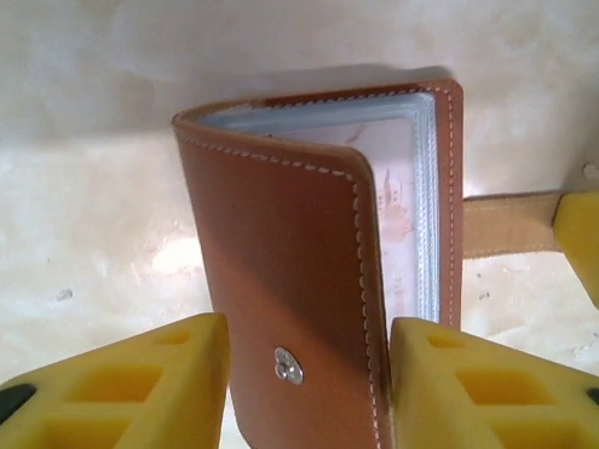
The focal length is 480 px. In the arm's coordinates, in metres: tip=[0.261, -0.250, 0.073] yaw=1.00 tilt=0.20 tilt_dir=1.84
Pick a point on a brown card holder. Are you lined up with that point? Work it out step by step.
Brown card holder: at (291, 234)
Spot straight below the gripper: (305, 319)
Gap right in the image ≈ -0.002 m
Gap up in the image ≈ 0.019 m
Image right, in the arm's axes = (cos(yaw), sin(yaw)) = (cos(1.00), sin(1.00)) = (0.540, 0.841)
Image up, in the arm's axes = (-sin(yaw), cos(yaw)) = (-0.841, 0.540)
Move = gap right × image right + gap up × image up = -0.002 × (0.540, 0.841) + 0.019 × (-0.841, 0.540) = (-0.017, 0.009) m
New position = tip + move = (0.261, -0.250) + (-0.017, 0.009) = (0.244, -0.241) m
Length of the move = √((-0.017)² + 0.009²) = 0.019 m
Lined up (within 0.02 m)? 0.019 < 0.02, so yes
